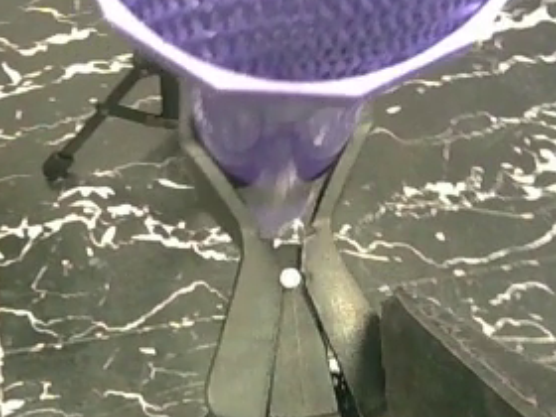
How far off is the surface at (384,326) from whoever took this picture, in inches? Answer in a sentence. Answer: The z-distance from the camera to the surface at (384,326) is 5.9 inches.
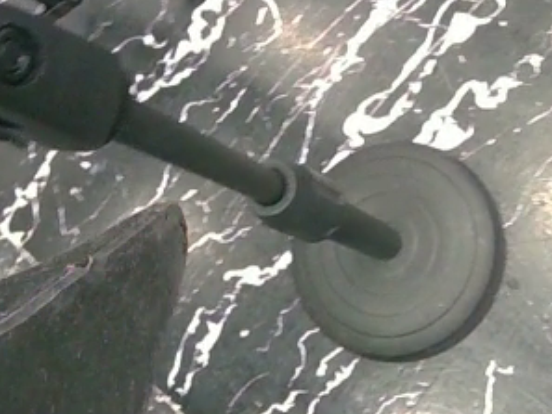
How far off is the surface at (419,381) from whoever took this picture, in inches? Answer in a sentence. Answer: The z-distance from the camera to the surface at (419,381) is 14.0 inches.
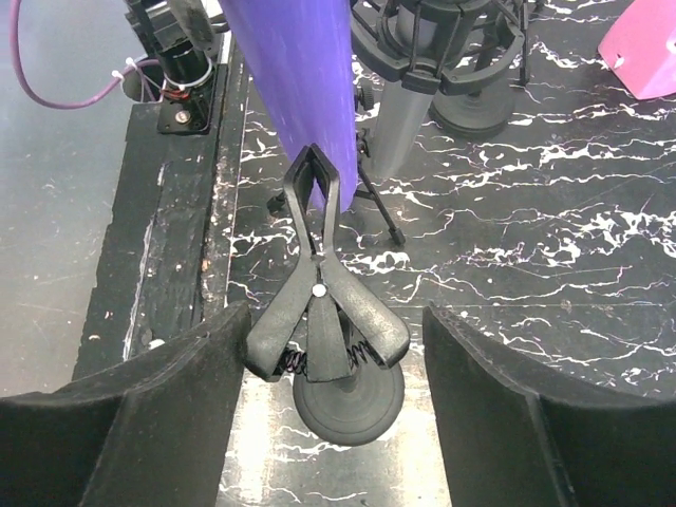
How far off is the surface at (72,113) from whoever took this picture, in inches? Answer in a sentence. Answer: The z-distance from the camera to the surface at (72,113) is 22.5 inches.
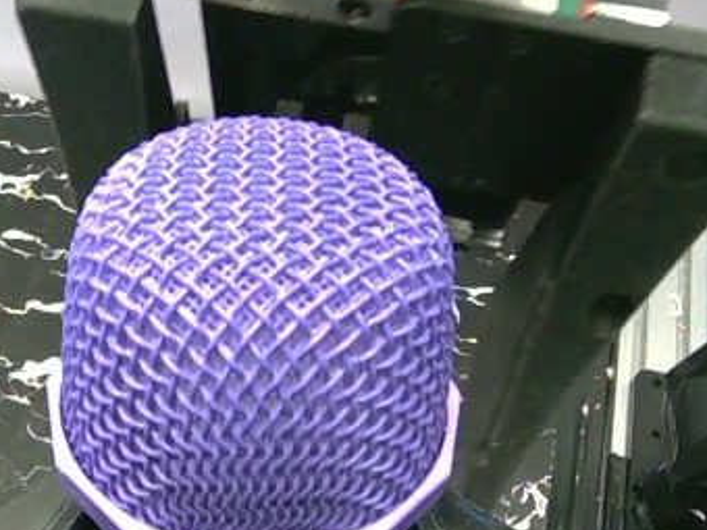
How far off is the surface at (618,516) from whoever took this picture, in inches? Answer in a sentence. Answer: The z-distance from the camera to the surface at (618,516) is 20.4 inches.
